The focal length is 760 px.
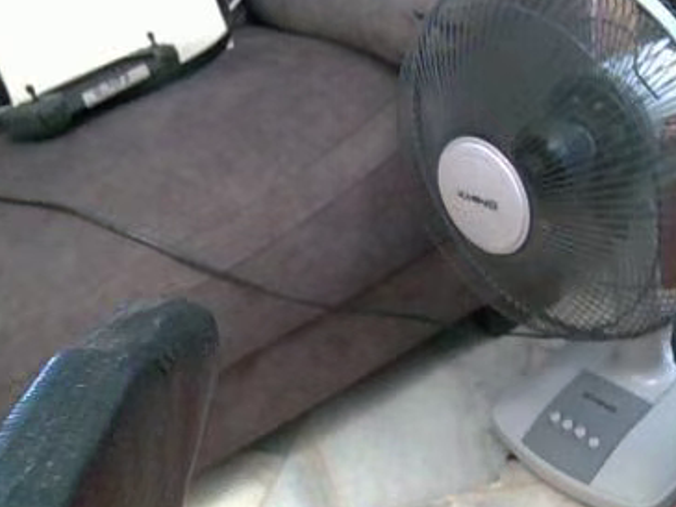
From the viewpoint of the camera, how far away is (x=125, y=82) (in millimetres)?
858

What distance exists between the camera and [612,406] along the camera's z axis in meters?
0.805

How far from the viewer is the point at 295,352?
0.850m

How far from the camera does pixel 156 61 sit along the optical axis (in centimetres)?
88.1

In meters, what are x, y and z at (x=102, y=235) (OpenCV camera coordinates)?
(-0.220, -0.016, 0.725)

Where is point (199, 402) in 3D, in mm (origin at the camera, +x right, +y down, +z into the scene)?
(-18, 20, 99)

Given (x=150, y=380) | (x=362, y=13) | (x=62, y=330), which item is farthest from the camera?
(x=362, y=13)

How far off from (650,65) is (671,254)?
0.460ft

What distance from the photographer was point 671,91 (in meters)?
0.489

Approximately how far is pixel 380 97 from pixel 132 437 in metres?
0.744

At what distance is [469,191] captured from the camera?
24.09 inches

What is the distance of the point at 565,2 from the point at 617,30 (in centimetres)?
4.5

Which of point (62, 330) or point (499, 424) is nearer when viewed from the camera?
point (62, 330)

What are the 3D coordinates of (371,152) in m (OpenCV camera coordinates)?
(0.034, -0.102, 0.773)

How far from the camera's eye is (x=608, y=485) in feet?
2.465

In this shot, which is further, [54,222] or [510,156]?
[54,222]

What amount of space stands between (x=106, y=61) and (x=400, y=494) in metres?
0.622

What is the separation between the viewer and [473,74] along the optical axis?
588mm

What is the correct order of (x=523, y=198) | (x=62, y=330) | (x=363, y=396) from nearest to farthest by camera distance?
(x=523, y=198) → (x=62, y=330) → (x=363, y=396)

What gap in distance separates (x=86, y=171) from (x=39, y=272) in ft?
0.381

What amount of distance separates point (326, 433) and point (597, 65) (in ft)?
2.025

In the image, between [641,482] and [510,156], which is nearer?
[510,156]

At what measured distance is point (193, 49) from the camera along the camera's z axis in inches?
37.49
